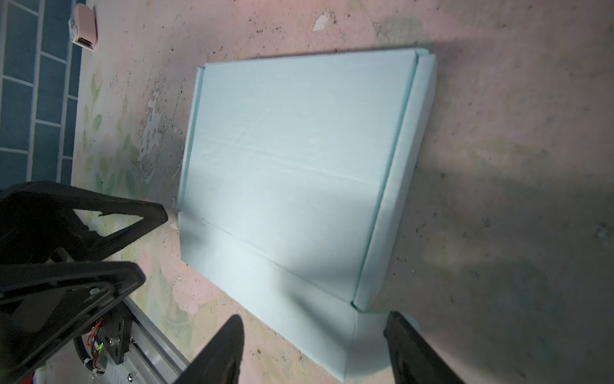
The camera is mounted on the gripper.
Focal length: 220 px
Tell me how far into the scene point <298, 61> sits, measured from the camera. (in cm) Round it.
11 cm
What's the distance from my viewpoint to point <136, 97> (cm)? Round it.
30 cm
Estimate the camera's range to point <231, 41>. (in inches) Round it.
8 in
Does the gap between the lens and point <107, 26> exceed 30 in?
no
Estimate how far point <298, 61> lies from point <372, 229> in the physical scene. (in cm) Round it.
9 cm
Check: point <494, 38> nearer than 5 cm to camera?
no
